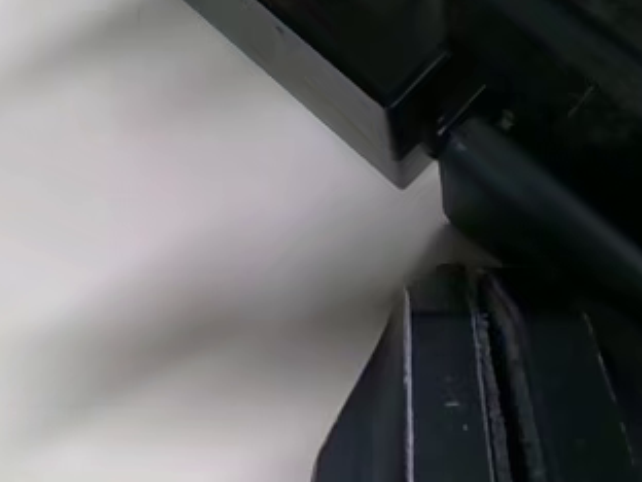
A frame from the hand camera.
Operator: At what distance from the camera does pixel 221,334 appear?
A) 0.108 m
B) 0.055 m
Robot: A) 0.108 m
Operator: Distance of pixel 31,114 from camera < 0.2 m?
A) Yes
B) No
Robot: A) Yes
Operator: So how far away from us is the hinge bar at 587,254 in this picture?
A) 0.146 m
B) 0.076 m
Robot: B) 0.076 m
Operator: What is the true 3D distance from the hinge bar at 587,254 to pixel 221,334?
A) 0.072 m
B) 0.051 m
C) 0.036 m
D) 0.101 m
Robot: B) 0.051 m
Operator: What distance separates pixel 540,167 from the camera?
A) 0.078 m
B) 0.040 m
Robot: A) 0.078 m
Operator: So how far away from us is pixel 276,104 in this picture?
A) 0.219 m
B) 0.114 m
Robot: B) 0.114 m
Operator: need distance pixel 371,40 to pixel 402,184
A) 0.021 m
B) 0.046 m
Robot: A) 0.021 m
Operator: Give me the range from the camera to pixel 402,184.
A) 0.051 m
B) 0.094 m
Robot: B) 0.094 m
